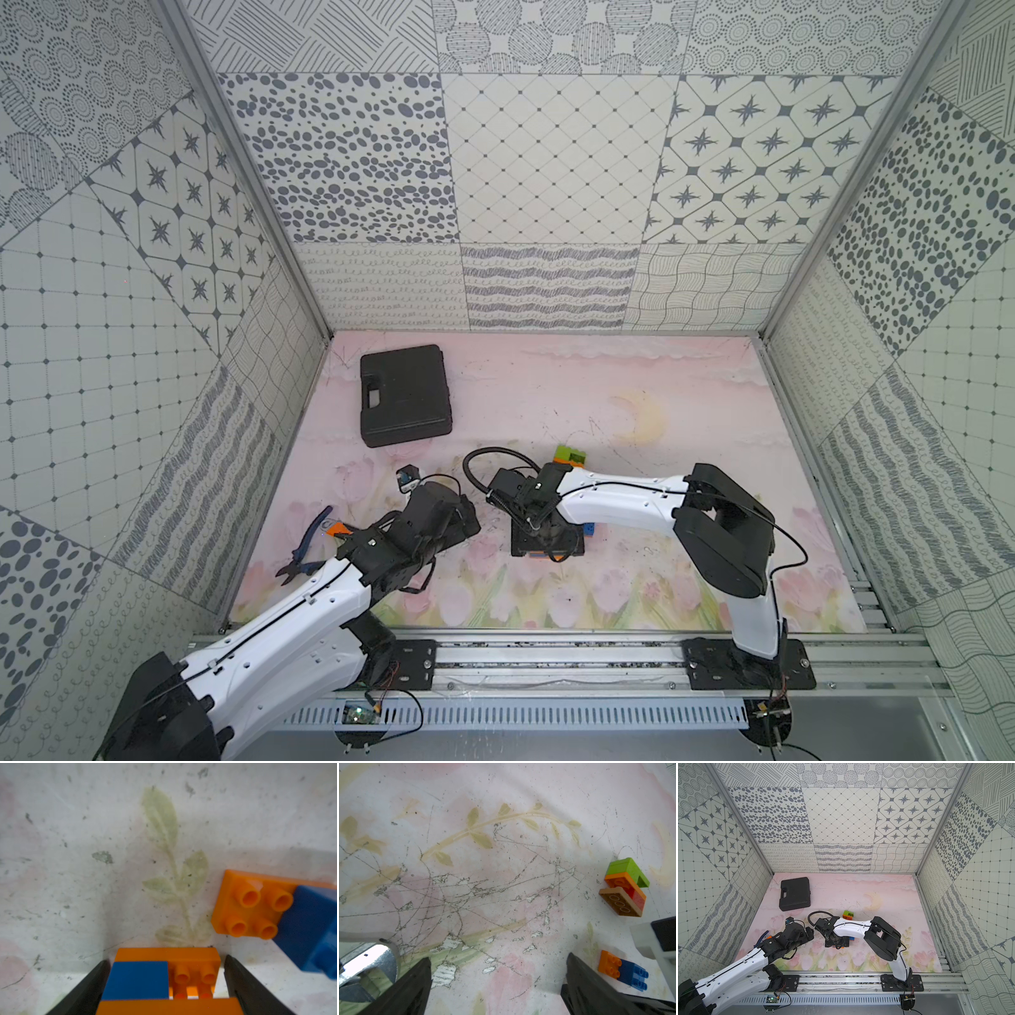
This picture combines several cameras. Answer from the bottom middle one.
Measure the gap from the fingertips to the wrench located at <350, 966>. Measure in cm. A rough figure will do. Spell it out.
Answer:
Eleven centimetres
